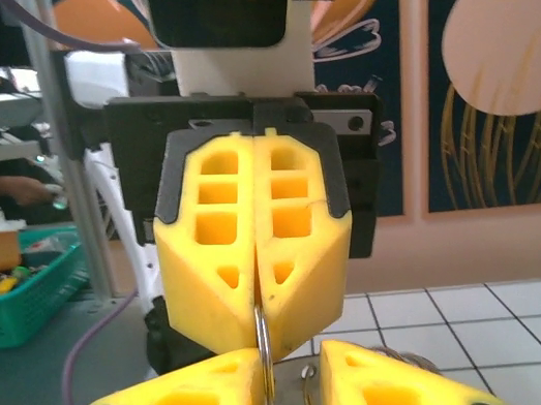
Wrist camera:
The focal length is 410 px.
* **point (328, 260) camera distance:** 9.9 centimeters
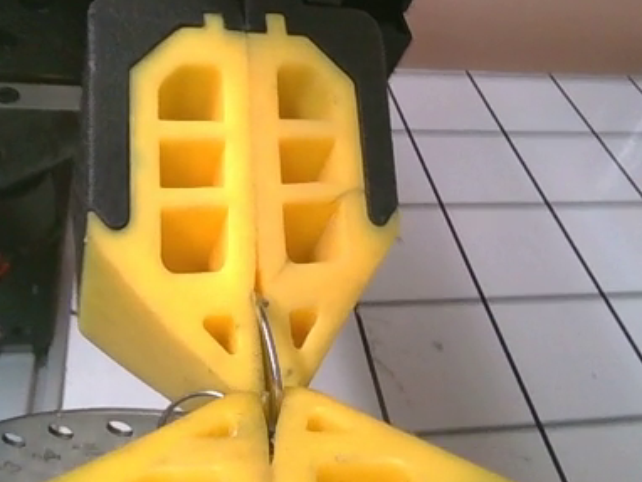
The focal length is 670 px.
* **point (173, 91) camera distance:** 10.5 centimeters
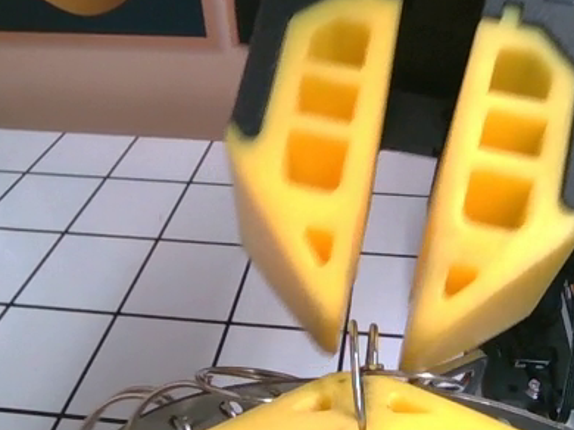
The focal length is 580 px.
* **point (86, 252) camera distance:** 59.6 centimeters
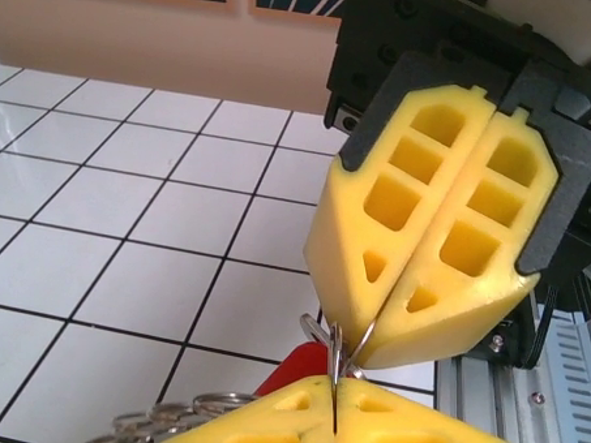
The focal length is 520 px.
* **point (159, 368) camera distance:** 40.0 centimeters
